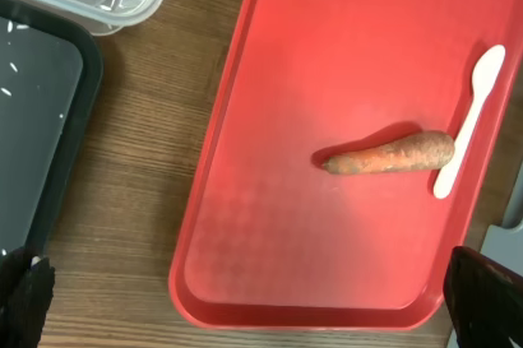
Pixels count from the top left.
> Does hugging the left side of the frame give less or more clearance from the orange carrot than hugging the right side?
more
> Hooking the orange carrot and towing it rightward across the picture would take it which way, toward the centre or away from the centre?
away from the centre
